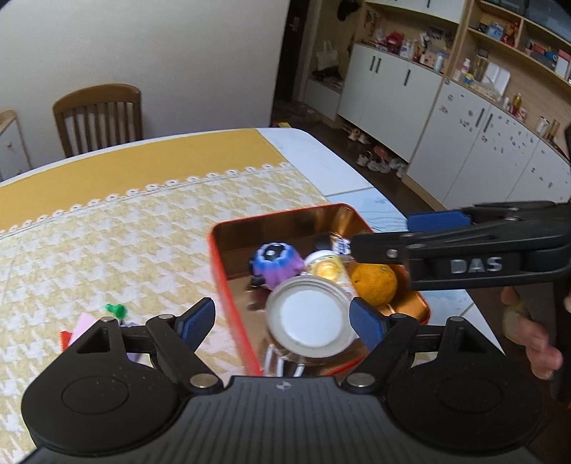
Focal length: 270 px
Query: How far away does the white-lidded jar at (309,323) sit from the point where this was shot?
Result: 20.5 centimeters
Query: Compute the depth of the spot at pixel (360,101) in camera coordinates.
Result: 216.0 centimeters
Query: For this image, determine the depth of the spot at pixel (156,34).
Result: 76.0 centimeters
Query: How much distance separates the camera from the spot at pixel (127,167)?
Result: 42.1 centimeters
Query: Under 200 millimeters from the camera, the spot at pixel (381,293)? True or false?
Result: False
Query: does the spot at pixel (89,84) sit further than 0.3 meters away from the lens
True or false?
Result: True
